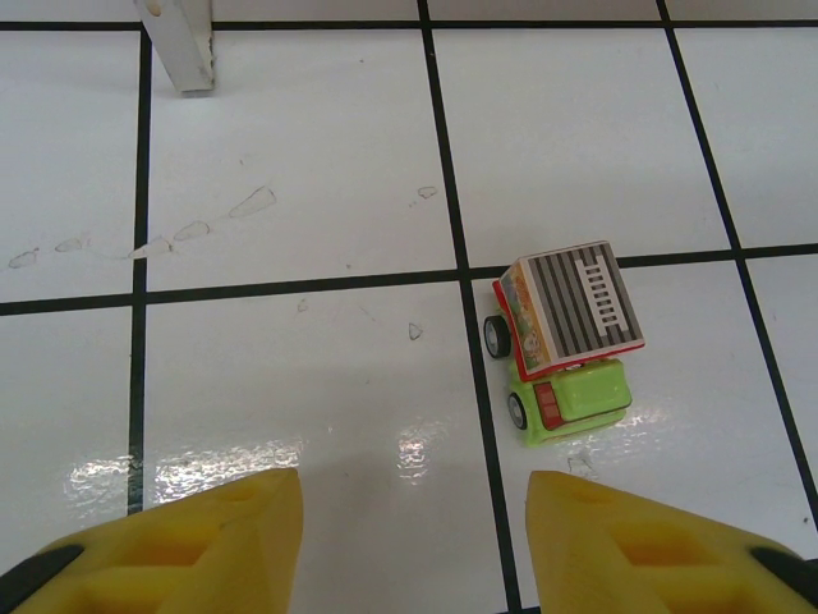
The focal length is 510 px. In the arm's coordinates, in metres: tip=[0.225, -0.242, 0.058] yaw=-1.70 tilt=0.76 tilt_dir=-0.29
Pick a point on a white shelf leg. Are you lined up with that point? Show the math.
White shelf leg: at (177, 24)
Going straight down, the gripper lands at: (385, 482)
Gap right in the image ≈ -0.065 m
Gap up in the image ≈ 0.125 m
Image right, in the arm's axes = (cos(yaw), sin(yaw)) = (cos(-1.70), sin(-1.70)) = (-0.129, -0.992)
Image up, in the arm's axes = (-sin(yaw), cos(yaw)) = (0.992, -0.129)
Move = gap right × image right + gap up × image up = -0.065 × (-0.129, -0.992) + 0.125 × (0.992, -0.129) = (0.132, 0.048) m
Target = tip + move = (0.225, -0.242) + (0.132, 0.048) = (0.357, -0.194) m
Distance to move = √(0.132² + 0.048²) = 0.140 m
Lined up (within 0.02 m)? 0.140 ≥ 0.02, so no
